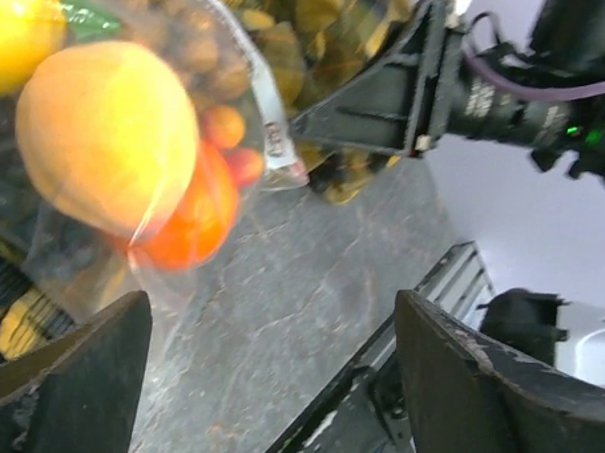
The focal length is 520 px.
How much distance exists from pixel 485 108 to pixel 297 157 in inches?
5.26

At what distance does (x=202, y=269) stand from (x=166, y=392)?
89 mm

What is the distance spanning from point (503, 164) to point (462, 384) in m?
0.69

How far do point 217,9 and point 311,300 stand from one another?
9.85 inches

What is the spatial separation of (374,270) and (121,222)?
369mm

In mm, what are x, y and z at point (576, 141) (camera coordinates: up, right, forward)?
(57, 184, 356)

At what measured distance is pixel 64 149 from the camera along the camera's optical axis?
0.659 feet

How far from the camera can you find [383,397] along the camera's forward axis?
47.6cm

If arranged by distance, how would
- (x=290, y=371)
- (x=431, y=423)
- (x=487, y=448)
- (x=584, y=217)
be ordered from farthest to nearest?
(x=584, y=217), (x=290, y=371), (x=431, y=423), (x=487, y=448)

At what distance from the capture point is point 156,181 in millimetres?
215

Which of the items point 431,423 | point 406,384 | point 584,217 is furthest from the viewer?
point 584,217

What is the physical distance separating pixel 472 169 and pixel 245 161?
533 mm

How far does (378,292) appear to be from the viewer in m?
0.54

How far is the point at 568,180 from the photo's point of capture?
0.70 metres

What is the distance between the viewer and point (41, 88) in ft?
0.66

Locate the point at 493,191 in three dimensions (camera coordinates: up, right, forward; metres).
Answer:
(0.049, 0.272, 0.752)

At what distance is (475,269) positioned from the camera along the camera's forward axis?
0.78 metres

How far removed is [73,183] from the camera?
205 mm

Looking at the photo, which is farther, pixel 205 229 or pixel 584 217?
pixel 584 217

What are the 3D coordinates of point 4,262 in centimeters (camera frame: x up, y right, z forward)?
(-1.8, -14.6, 24.6)

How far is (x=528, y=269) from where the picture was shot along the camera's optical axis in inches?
30.51

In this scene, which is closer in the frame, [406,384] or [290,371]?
[406,384]
